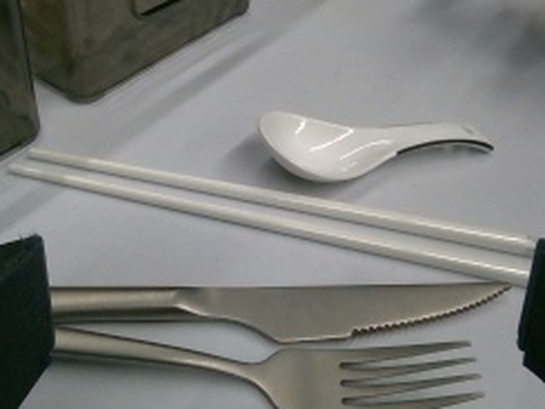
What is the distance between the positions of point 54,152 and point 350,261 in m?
0.13

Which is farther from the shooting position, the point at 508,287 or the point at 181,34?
the point at 181,34

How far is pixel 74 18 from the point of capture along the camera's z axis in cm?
19.8

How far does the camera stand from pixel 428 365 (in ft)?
0.55

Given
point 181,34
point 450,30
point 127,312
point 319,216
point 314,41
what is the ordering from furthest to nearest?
point 450,30, point 314,41, point 181,34, point 319,216, point 127,312

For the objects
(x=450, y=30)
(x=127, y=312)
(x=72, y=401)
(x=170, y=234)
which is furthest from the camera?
(x=450, y=30)

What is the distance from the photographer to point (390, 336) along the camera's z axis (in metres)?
0.17

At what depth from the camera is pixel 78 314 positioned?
15.2 cm

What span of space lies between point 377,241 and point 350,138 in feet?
0.21

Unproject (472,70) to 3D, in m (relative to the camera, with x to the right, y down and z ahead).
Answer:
(0.129, -0.087, 0.324)

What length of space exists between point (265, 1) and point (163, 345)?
0.27 meters

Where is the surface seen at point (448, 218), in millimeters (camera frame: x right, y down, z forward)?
(78, 7, 221)

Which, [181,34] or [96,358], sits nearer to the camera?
[96,358]

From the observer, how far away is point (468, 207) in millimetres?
228

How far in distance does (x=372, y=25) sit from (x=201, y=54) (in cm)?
13.5

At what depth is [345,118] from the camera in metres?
0.26

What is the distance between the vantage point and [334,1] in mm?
361

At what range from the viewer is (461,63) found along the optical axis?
328 mm

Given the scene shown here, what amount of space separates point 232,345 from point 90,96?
0.462 feet

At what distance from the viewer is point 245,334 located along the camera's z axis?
0.16 m

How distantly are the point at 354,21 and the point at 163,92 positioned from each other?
0.16 meters

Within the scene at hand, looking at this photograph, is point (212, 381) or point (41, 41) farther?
point (41, 41)

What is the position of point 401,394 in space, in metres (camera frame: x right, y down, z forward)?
(0.042, 0.062, 0.158)
